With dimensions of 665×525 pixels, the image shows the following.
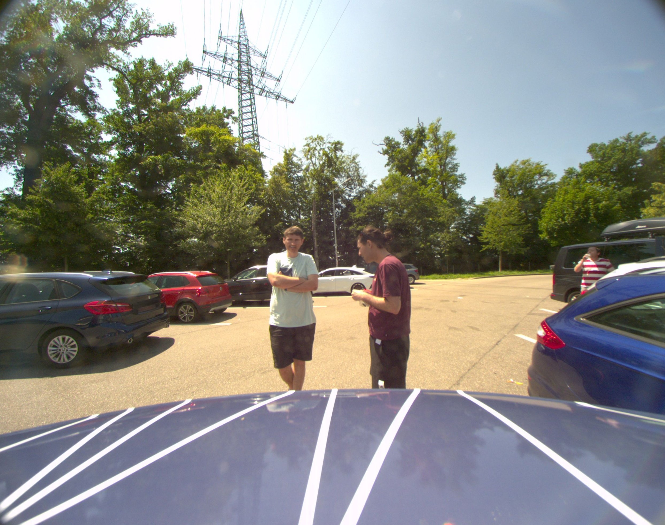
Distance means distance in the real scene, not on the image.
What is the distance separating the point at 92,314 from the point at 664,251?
10.0 metres

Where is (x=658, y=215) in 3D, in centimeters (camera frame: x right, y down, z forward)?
(2011, -291, 1481)

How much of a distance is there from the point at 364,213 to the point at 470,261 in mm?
18705

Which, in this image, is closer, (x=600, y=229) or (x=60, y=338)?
(x=60, y=338)

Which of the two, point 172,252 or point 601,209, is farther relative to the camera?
point 601,209

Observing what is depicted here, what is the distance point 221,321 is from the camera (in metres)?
7.70

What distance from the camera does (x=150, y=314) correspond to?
191 inches

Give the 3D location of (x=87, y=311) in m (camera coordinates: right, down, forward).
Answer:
(-3.98, 0.80, 3.99)

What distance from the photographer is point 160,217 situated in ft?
68.9

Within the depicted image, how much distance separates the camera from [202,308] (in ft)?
22.5

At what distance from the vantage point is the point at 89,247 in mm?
11999

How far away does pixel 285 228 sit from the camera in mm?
25298

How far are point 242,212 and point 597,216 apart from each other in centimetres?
3258

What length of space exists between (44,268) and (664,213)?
39.0m

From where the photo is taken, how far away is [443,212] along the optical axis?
24.6 meters

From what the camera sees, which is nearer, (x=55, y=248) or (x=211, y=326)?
(x=211, y=326)

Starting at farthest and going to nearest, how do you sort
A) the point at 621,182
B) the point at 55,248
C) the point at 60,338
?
the point at 621,182 > the point at 55,248 > the point at 60,338

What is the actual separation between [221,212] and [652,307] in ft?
63.1

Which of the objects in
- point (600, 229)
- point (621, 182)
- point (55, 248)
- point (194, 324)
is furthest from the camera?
point (621, 182)

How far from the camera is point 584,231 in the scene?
77.9 feet

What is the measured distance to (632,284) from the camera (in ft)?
10.8

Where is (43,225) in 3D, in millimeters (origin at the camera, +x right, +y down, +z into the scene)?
(-13150, -1688, 11317)

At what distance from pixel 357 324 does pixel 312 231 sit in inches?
955
